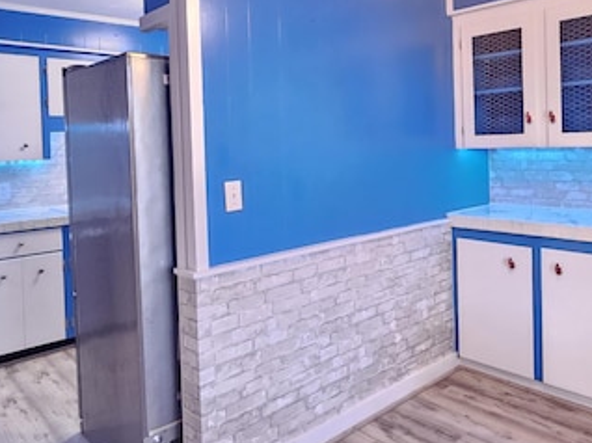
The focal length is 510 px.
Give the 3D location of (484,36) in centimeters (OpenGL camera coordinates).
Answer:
(118, 115, -294)

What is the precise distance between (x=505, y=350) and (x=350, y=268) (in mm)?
1075

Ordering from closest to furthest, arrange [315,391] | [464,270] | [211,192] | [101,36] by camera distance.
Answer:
[211,192] < [315,391] < [464,270] < [101,36]

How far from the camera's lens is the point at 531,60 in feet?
8.83

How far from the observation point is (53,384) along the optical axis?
3.59 metres

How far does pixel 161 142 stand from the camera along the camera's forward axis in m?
2.23

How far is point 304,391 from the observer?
253 cm

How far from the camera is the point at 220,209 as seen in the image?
7.23 feet

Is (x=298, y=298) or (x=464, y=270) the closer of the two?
(x=298, y=298)

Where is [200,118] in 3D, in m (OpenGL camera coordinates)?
(-0.37, 0.43, -2.12)

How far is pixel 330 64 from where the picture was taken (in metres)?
2.49

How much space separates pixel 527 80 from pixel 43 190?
3750 millimetres

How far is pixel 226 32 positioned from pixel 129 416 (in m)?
1.66

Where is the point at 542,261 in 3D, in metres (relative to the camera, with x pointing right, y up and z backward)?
(1.33, -0.21, -2.64)

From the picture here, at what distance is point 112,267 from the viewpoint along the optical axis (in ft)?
7.98

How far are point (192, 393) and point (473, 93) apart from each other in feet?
7.47

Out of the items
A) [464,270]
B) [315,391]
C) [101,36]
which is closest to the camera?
[315,391]

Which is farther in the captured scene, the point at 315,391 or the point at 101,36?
the point at 101,36

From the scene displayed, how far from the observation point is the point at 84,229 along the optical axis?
2651 mm

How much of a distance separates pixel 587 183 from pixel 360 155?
145 cm

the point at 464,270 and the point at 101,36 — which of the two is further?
the point at 101,36

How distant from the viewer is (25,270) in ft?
12.8

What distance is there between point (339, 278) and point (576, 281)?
1.22 metres
